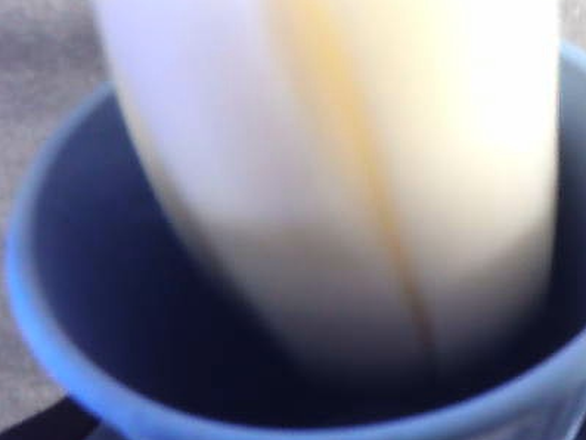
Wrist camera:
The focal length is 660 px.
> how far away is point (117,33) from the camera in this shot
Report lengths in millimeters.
88mm
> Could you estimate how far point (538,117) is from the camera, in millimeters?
92mm
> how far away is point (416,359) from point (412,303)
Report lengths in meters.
0.012m
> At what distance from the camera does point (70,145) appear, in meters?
0.091m
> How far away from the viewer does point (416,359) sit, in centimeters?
10.3cm
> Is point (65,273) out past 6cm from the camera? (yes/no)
yes
